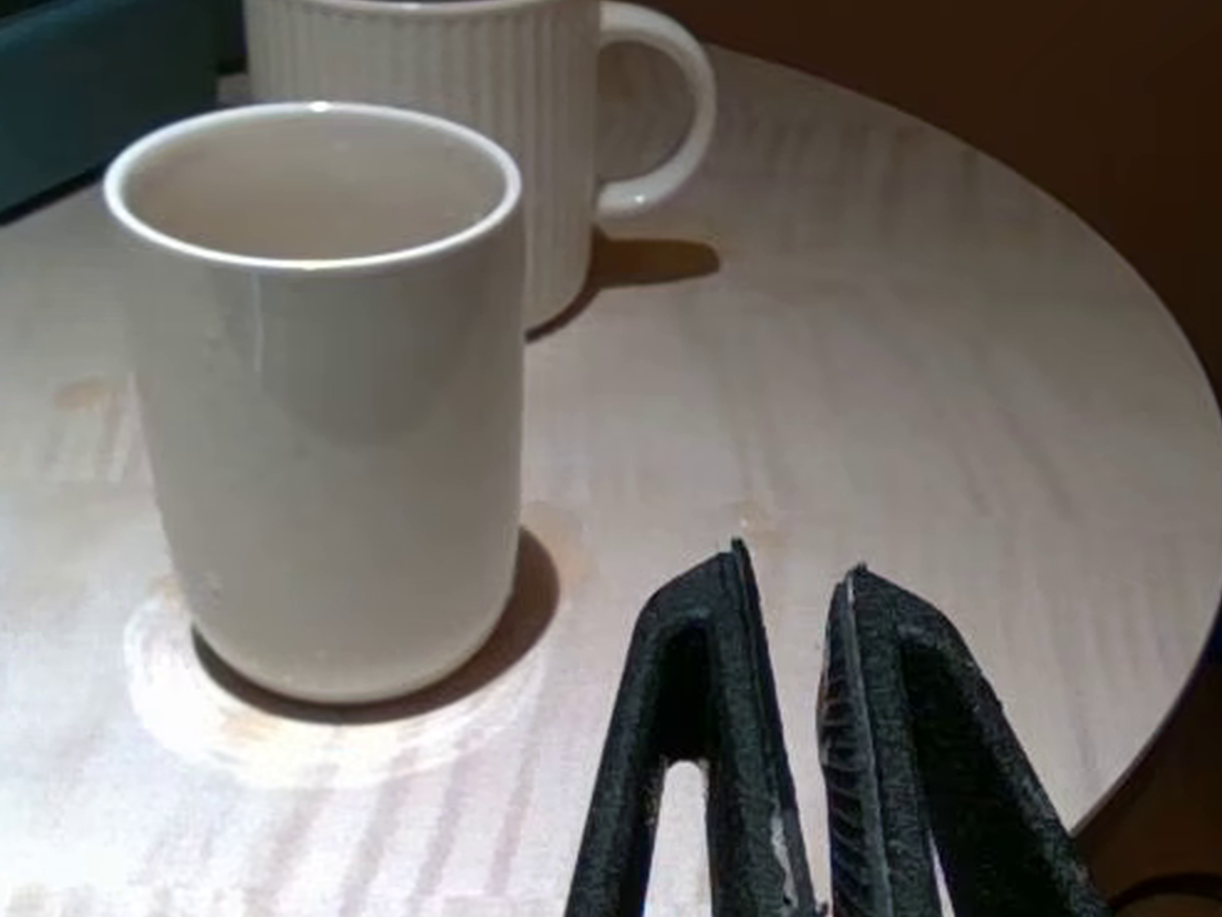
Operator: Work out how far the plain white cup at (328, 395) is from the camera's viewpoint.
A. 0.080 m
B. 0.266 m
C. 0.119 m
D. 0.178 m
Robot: B.
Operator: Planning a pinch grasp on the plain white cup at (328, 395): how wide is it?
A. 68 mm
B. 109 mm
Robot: A.
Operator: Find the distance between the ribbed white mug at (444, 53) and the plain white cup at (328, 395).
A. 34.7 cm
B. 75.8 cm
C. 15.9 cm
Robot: C.
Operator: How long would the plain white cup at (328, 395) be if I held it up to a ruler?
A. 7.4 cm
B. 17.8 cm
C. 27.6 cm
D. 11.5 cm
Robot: D.
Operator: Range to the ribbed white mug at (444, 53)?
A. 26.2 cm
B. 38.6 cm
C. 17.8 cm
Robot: B.
